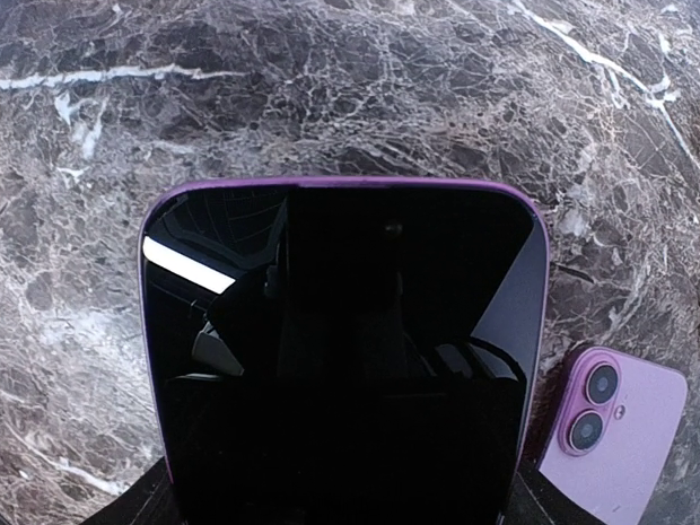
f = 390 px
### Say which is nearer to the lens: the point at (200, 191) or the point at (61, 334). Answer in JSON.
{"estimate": "point at (200, 191)"}

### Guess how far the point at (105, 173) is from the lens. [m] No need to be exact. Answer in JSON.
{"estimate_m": 0.13}

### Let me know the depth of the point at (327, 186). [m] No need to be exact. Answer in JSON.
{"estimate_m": 0.07}

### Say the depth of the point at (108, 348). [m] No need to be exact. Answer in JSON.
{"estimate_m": 0.12}

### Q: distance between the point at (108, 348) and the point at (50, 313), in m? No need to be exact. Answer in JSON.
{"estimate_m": 0.03}

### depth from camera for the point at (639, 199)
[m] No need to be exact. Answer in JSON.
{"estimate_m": 0.13}

